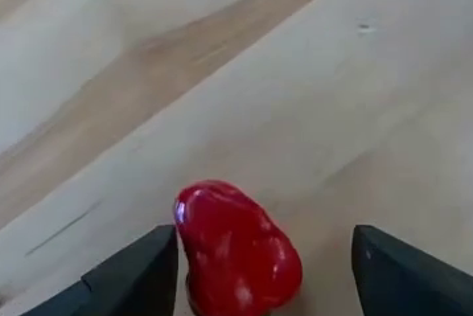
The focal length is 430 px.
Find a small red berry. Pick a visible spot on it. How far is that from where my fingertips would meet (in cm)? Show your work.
Where the fingertips would meet: at (271, 247), depth ≈ 11.0 cm
Small red berry: at (238, 259), depth ≈ 9.5 cm
Ahead = object depth - fingertip depth = 9.5 - 11.0 = -1.5 cm
Right of the fingertips ≈ -0.9 cm
Down from the fingertips ≈ 0.0 cm
Distance = sqrt(ahead^2 + right^2 + down^2) = sqrt((-1.5)^2 + (-0.9)^2 + 0.0^2) = 1.7 cm
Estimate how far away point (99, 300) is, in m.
0.066
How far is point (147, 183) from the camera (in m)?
0.116
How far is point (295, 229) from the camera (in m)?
0.109
